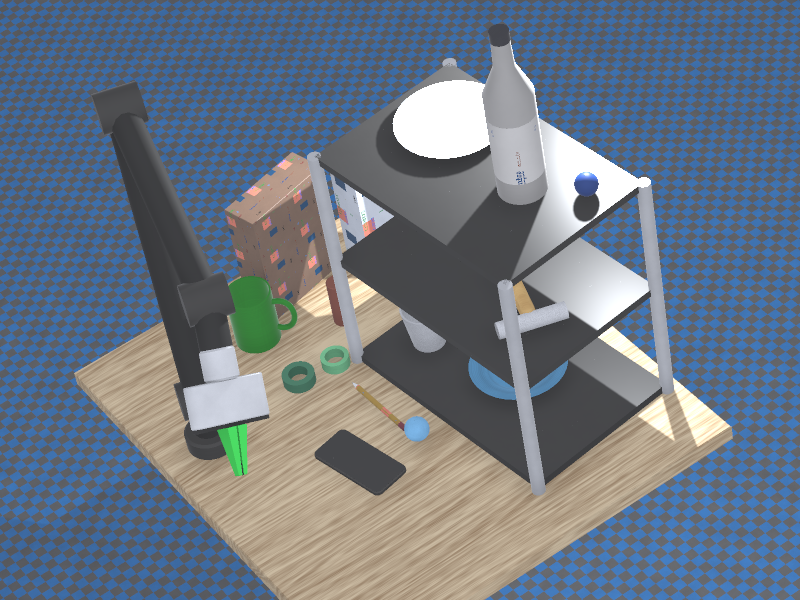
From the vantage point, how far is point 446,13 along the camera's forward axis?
688.7cm

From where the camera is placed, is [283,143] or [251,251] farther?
[283,143]

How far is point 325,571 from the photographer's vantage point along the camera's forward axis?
4507mm

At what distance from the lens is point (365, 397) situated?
474.8 centimetres

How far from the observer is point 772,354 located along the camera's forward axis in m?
5.97

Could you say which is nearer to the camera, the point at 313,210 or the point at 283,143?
the point at 313,210

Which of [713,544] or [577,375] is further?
[713,544]

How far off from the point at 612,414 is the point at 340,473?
1.422ft

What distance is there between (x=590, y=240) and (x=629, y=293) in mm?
1776

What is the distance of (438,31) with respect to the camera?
6.84 meters

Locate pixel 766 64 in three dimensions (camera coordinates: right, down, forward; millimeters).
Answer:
(813, -522, 6601)

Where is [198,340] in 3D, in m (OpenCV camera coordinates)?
(-0.281, 0.056, 4.150)

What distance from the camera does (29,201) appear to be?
6627 millimetres

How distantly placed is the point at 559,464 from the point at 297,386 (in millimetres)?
468

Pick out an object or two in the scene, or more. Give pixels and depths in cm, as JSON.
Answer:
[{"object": "mug", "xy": [257, 315], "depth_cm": 480.3}, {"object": "ball", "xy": [586, 184], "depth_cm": 433.5}]

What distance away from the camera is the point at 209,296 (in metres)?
4.13

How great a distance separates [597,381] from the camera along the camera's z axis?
468.8 cm

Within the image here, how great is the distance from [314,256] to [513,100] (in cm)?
77.7
